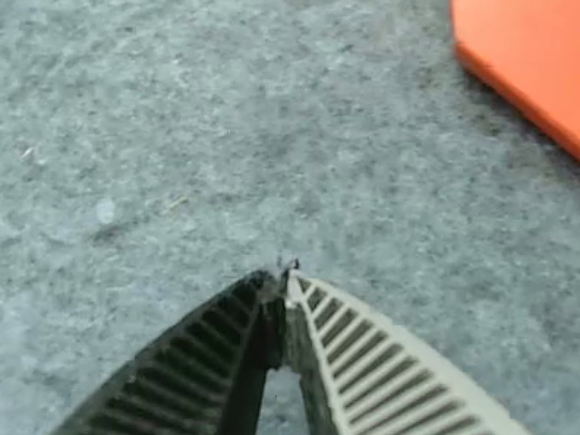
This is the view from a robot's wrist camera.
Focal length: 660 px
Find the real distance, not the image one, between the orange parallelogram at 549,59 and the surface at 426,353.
6.4 centimeters
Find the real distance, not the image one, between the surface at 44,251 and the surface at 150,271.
2.6 centimeters
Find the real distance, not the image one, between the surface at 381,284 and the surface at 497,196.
3.0 centimeters
